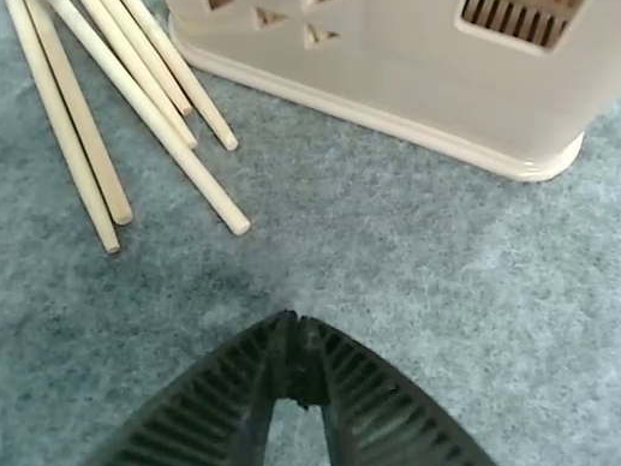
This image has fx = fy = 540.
How far from the camera would you say point (x=280, y=216) is, in mm?
=> 168
Depth estimate for point (x=29, y=252), please. Measure in mm.
=> 165
What depth would a depth sensor at the camera report for point (x=105, y=209), in mm?
=> 167
